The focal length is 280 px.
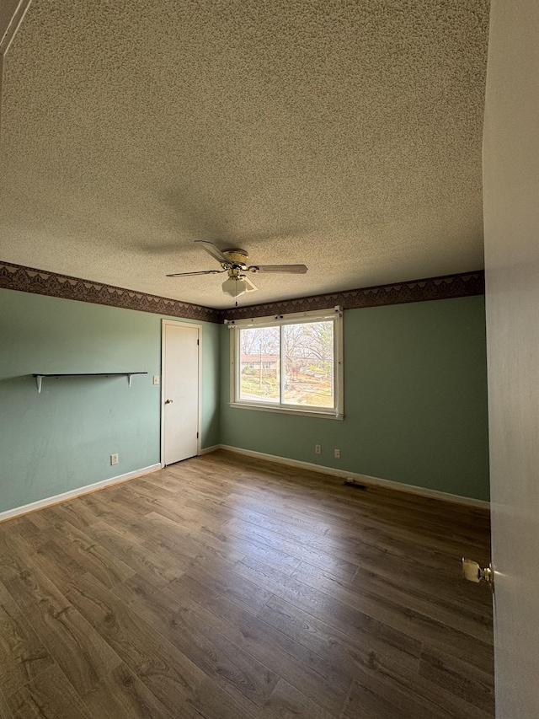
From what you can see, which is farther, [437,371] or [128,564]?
[437,371]

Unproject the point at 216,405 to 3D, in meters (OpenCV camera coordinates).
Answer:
(-0.93, 0.80, 4.86)

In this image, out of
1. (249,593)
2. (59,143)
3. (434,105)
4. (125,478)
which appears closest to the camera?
(434,105)

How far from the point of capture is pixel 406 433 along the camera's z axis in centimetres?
322

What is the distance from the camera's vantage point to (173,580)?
74.9 inches

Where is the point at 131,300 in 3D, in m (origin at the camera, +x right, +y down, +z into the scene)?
(-1.79, -0.77, 3.65)

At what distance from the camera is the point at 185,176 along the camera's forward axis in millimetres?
1403

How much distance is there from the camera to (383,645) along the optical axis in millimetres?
1476

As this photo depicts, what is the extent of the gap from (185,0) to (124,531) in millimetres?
3161

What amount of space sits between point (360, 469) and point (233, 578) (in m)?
2.11

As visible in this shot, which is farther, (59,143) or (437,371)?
(437,371)

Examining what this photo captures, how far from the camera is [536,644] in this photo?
300 mm

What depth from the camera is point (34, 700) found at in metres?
1.25

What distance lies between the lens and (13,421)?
2.71 meters

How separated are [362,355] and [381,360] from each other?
23 centimetres

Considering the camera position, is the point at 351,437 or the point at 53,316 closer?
the point at 53,316

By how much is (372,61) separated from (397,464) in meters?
3.42

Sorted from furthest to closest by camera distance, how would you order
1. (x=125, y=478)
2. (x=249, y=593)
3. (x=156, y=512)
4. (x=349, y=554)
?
(x=125, y=478) > (x=156, y=512) > (x=349, y=554) > (x=249, y=593)

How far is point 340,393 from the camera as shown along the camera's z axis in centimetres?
364

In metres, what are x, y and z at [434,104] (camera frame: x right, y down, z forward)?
(0.60, -0.92, 1.01)

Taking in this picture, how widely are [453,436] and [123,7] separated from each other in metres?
3.66

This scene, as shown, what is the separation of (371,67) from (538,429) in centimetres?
116

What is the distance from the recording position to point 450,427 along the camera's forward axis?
2.98 meters
